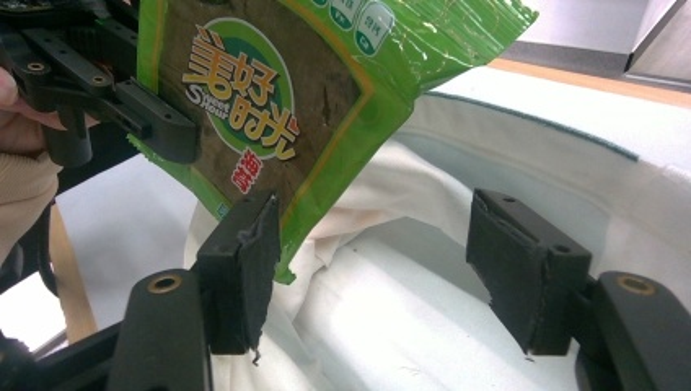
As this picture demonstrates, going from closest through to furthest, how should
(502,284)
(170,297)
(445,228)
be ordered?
1. (170,297)
2. (502,284)
3. (445,228)

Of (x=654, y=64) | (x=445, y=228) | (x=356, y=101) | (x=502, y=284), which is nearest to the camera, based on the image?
(x=502, y=284)

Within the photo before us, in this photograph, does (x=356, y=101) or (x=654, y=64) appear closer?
(x=356, y=101)

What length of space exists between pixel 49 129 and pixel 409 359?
0.869 feet

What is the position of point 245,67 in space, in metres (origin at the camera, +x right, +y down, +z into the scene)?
(-0.036, -0.046, 0.127)

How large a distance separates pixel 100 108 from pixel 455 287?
231 mm

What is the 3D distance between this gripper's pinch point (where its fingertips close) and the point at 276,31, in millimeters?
67

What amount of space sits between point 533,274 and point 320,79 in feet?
0.268

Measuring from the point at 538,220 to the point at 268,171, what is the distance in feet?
0.313

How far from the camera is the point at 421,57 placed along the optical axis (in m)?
0.099

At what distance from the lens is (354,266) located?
0.275 m

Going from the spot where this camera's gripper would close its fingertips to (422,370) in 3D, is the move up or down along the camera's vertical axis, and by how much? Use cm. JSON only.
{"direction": "down", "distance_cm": 10.0}

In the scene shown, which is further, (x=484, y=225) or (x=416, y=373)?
(x=416, y=373)

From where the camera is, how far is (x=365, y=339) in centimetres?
23.4

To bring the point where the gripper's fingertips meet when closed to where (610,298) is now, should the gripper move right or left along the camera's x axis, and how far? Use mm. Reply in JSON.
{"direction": "right", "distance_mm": 37}

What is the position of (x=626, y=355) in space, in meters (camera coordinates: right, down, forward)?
(0.043, 0.024, 0.053)

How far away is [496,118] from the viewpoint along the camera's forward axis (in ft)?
0.602

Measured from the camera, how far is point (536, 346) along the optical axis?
0.245 feet

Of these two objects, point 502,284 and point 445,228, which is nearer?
point 502,284

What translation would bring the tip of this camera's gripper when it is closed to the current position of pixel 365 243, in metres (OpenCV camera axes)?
(0.008, 0.033, 0.175)

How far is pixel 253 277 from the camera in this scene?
7.7 centimetres

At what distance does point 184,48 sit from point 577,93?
39.2 cm

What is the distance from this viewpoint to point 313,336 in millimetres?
243

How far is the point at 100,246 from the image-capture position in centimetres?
36.3

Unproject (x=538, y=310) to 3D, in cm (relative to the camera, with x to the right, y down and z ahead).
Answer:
(4.0, 2.4, 7.3)

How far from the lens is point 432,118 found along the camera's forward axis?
215mm
